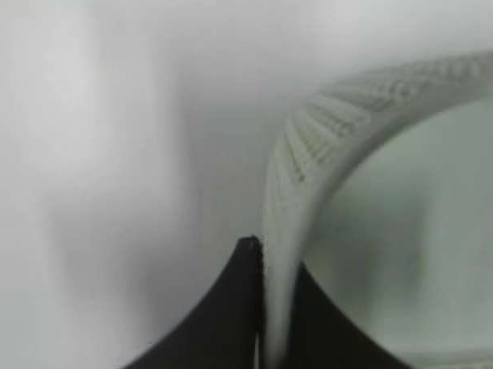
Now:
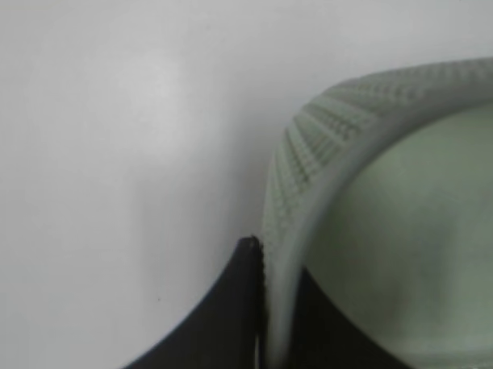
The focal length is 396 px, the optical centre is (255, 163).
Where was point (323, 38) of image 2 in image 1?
[274, 1]
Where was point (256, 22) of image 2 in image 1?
out of view
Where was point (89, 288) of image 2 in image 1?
out of view
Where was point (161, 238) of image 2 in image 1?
[56, 289]
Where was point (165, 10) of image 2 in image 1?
out of view
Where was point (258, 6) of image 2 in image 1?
out of view
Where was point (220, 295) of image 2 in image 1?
on the gripper
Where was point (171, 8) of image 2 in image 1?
out of view
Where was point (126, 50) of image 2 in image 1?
out of view
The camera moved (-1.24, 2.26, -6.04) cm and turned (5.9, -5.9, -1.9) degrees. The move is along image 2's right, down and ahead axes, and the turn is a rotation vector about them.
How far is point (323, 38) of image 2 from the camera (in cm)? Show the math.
Same point in image 1: (274, 1)
Lens distortion: small
With the camera's turn undone = (274, 1) rotated by (-5.9, 5.9, 1.9) degrees = (318, 47)
Parallax in y = 47 - 38 = 9 px, too small to triangulate
Depth ≈ 20.6 cm
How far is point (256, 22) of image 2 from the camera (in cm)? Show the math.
Same point in image 1: out of view, so can't triangulate
Depth ≈ 20.2 cm
